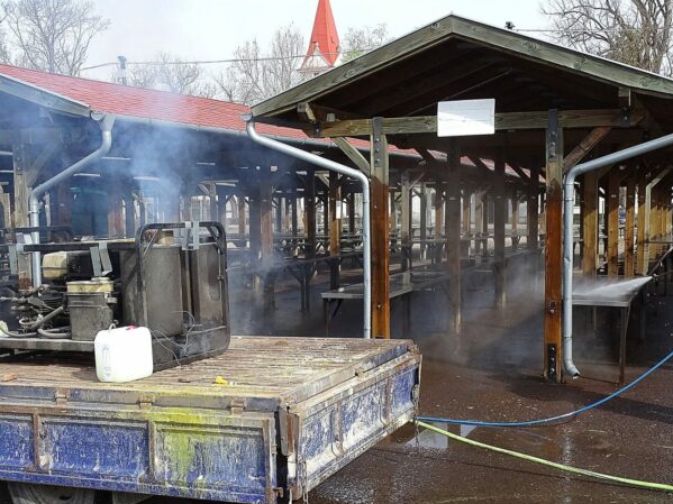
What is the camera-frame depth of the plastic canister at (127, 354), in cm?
409.4
